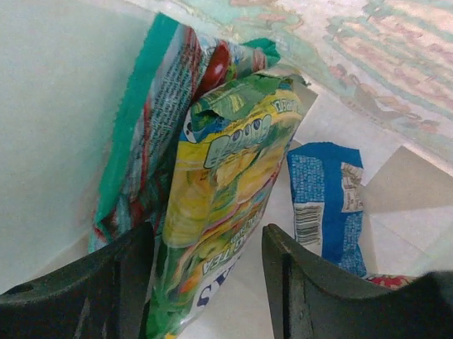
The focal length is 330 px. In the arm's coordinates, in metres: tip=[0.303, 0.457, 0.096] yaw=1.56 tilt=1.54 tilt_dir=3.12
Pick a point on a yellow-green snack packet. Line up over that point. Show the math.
Yellow-green snack packet: at (226, 184)
Spot straight below the gripper: (213, 227)
Error right in the image ≈ -0.003 m
Error up in the image ≈ 0.006 m
Image right, in the arm's axes = (cos(yaw), sin(yaw)) = (cos(1.56), sin(1.56)) = (0.011, 1.000)
Image up, in the arm's axes = (-sin(yaw), cos(yaw)) = (-1.000, 0.011)
Move = error right * image right + error up * image up = -0.003 * (0.011, 1.000) + 0.006 * (-1.000, 0.011) = (-0.006, -0.003) m
Goal = tip + move = (0.303, 0.457) + (-0.006, -0.003) = (0.297, 0.454) m
Distance to move = sqrt((-0.006)^2 + (-0.003)^2) = 0.007 m
Lined up before moving (within 0.02 m)? 0.007 < 0.02, so yes
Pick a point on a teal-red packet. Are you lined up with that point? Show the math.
Teal-red packet: at (143, 143)
Spot straight below the gripper: (213, 227)
Error right in the image ≈ -0.039 m
Error up in the image ≈ 0.017 m
Image right, in the arm's axes = (cos(yaw), sin(yaw)) = (cos(1.56), sin(1.56)) = (0.011, 1.000)
Image up, in the arm's axes = (-sin(yaw), cos(yaw)) = (-1.000, 0.011)
Move = error right * image right + error up * image up = -0.039 * (0.011, 1.000) + 0.017 * (-1.000, 0.011) = (-0.017, -0.039) m
Goal = tip + move = (0.303, 0.457) + (-0.017, -0.039) = (0.286, 0.418) m
Distance to move = sqrt((-0.017)^2 + (-0.039)^2) = 0.043 m
Lined up (within 0.02 m)? 0.043 >= 0.02, so no
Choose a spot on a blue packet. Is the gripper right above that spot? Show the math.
Blue packet: at (325, 202)
Spot straight below the gripper: (213, 227)
Error right in the image ≈ 0.094 m
Error up in the image ≈ 0.056 m
Image right, in the arm's axes = (cos(yaw), sin(yaw)) = (cos(1.56), sin(1.56)) = (0.011, 1.000)
Image up, in the arm's axes = (-sin(yaw), cos(yaw)) = (-1.000, 0.011)
Move = error right * image right + error up * image up = 0.094 * (0.011, 1.000) + 0.056 * (-1.000, 0.011) = (-0.055, 0.095) m
Goal = tip + move = (0.303, 0.457) + (-0.055, 0.095) = (0.248, 0.552) m
Distance to move = sqrt((-0.055)^2 + 0.095^2) = 0.110 m
Lined up (within 0.02 m)? 0.110 >= 0.02, so no
